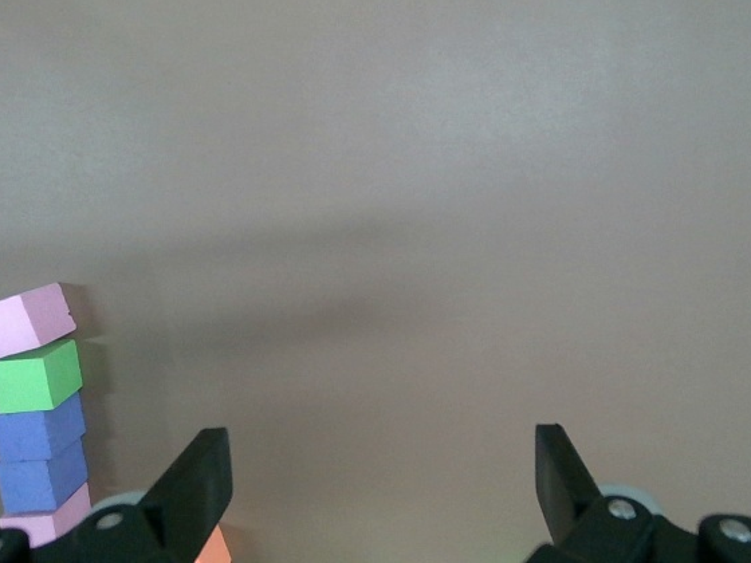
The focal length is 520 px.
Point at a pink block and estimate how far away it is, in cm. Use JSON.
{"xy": [30, 319], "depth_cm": 55.0}
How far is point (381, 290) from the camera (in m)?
0.606
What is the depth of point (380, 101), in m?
0.570
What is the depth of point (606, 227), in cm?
59.3
